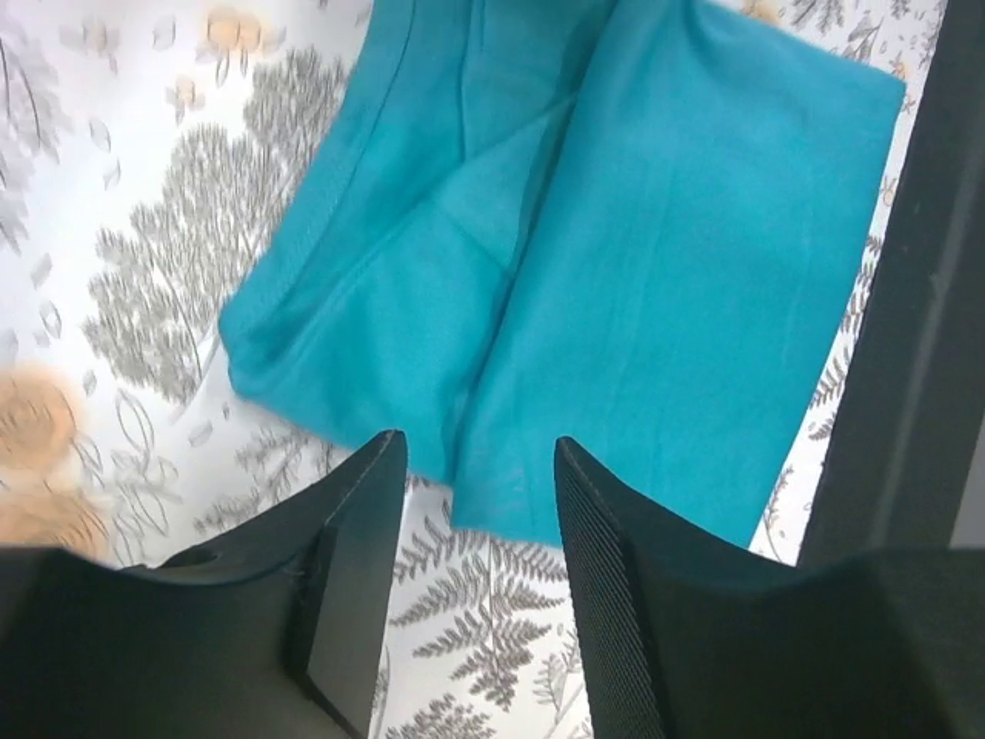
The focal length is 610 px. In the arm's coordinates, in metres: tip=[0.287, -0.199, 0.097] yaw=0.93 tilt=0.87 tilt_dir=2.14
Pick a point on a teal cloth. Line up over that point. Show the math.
Teal cloth: at (688, 231)
Spot straight below the gripper: (396, 408)
Error right in the image ≈ 0.108 m
Error up in the image ≈ 0.067 m
Image right, in the arm's axes = (cos(yaw), sin(yaw)) = (cos(0.93), sin(0.93)) = (0.598, 0.802)
Image up, in the arm's axes = (-sin(yaw), cos(yaw)) = (-0.802, 0.598)
Move = error right · image right + error up · image up = 0.108 · (0.598, 0.802) + 0.067 · (-0.802, 0.598) = (0.011, 0.127) m
Target = tip + move = (0.287, -0.199) + (0.011, 0.127) = (0.298, -0.072) m
Length of the move = √(0.011² + 0.127²) = 0.127 m
Lined up before the move (within 0.02 m)? 0.127 ≥ 0.02, so no
